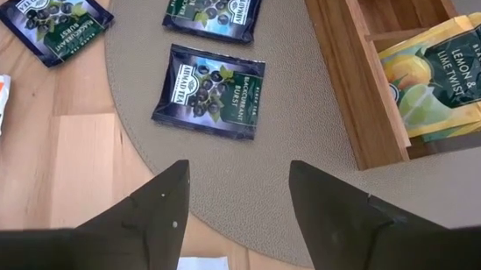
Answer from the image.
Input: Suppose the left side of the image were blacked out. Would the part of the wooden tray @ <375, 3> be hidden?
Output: no
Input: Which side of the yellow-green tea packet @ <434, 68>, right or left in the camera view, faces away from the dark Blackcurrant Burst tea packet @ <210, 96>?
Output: right
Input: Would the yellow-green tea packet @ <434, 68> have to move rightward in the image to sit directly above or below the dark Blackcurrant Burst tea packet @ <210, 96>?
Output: no
